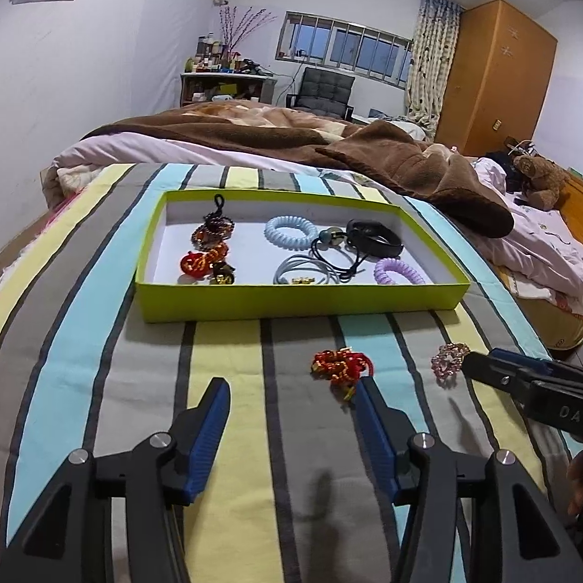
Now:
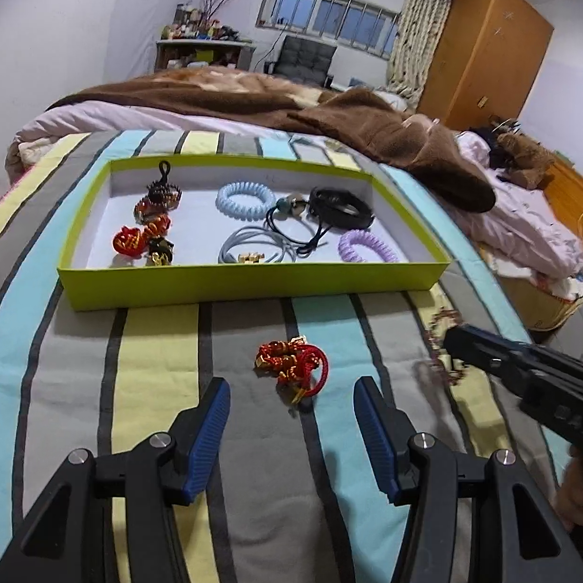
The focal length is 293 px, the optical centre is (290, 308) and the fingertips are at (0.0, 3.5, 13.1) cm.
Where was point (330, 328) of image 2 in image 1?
[371, 341]
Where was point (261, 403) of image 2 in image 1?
[317, 401]
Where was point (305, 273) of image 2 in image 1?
[348, 293]
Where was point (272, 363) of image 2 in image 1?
[326, 368]
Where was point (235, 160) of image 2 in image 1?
[277, 195]
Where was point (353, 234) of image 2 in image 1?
[386, 262]
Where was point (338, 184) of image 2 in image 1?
[370, 217]
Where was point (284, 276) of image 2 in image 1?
[331, 296]
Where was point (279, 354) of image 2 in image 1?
[331, 360]
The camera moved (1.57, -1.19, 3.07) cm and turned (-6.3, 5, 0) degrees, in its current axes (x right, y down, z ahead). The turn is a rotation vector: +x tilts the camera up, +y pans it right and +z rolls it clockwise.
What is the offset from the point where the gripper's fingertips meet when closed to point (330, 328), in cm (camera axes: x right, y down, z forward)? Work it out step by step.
Match in image 1: (371, 341)
Lens distortion: small
Without the rotation = (371, 341) rotated by (6.3, -5, 0) degrees = (344, 308)
Disparity in y = 308 − 328 = -20 px
Pixels from centre = 308 − 308 = 0 px
Depth = (focal length × move down − pixels from centre × move ahead) ÷ disparity = (293 × (-1.19) − 0 × 3.07) ÷ (-20) = (-348.67 − 0) ÷ (-20) = -348.67 ÷ (-20) = 17.4 cm
Right of the camera = (x − centre x) × depth ÷ focal length = (330 − 290) × 17.4 ÷ 293 = 2.4 cm
Down from the camera = (y − centre y) × depth ÷ focal length = (328 − 308) × 17.4 ÷ 293 = 1.2 cm
Offset = (right, down, depth) − fingertips = (2.4, 1.2, 17.4) − (0.0, 3.5, 13.1) = (2.4, -2.3, 4.3) cm
Between the fingers? no
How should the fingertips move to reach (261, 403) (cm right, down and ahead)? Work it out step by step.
Match in image 1: (317, 401)
Lens distortion: small
Without the rotation = (317, 401) rotated by (6.3, -5, 0) degrees = (291, 366)
Disparity in y = 366 − 403 = -37 px
Pixels from centre = 366 − 308 = 58 px
Depth = (focal length × move down − pixels from centre × move ahead) ÷ disparity = (293 × (-1.19) − 58 × 3.07) ÷ (-37) = (-348.67 − 178.06) ÷ (-37) = -526.73 ÷ (-37) = 14.2 cm
Right of the camera ≈ -1.4 cm
Down from the camera ≈ 4.8 cm
Offset = (right, down, depth) − fingertips = (-1.4, 4.8, 14.2) − (0.0, 3.5, 13.1) = (-1.4, 1.3, 1.1) cm
Between the fingers? maybe
